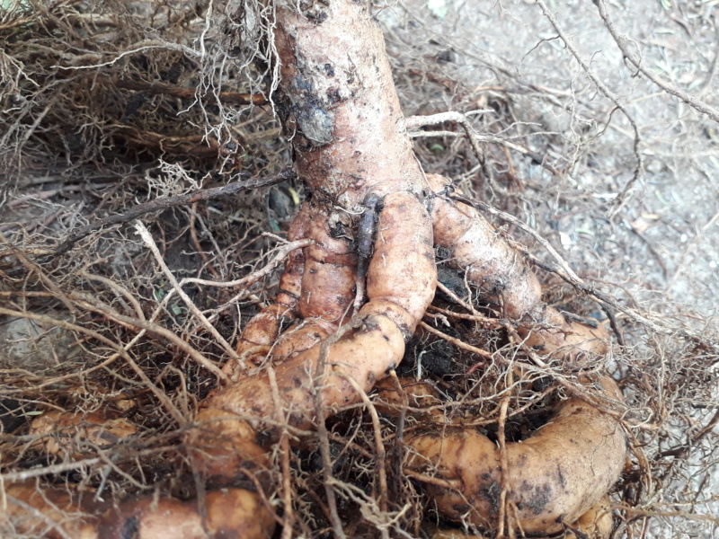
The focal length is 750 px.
Along the viewing direction, how far away is the thin twig seen at <173, 203>?
1: 38.1 centimetres
2: 70.3 centimetres
=> 1
